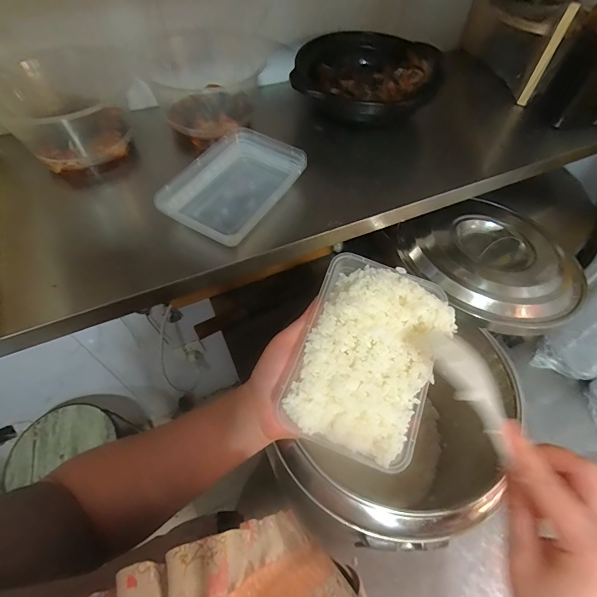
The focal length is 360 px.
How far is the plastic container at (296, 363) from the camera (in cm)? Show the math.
Edges: (411, 275), (341, 455)
Actual span ≈ 16.2 cm
Span in the image = sqrt((411 - 341)^2 + (455 - 275)^2) = 193 px
Depth = focal length * actual span / span in the image = 360 * 16.2 / 193 = 30.2 cm
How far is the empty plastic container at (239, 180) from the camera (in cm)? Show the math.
Edges: (273, 138), (190, 228)
Actual span ≈ 15.0 cm
Span in the image = sqrt((273 - 190)^2 + (228 - 138)^2) = 122 px
Depth = focal length * actual span / span in the image = 360 * 15.0 / 122 = 44.3 cm
